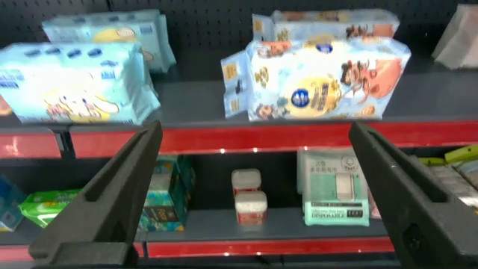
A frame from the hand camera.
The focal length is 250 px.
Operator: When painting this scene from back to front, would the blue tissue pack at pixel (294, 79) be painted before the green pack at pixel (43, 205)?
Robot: No
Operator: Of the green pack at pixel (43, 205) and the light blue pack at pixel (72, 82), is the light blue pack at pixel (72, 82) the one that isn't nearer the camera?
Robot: No
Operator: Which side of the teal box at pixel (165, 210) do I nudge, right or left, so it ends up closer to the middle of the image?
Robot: Left
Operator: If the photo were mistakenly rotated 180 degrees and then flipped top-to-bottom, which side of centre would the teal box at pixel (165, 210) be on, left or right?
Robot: Right
